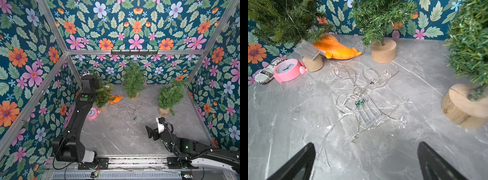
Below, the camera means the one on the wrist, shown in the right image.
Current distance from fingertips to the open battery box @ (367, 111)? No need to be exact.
23 centimetres
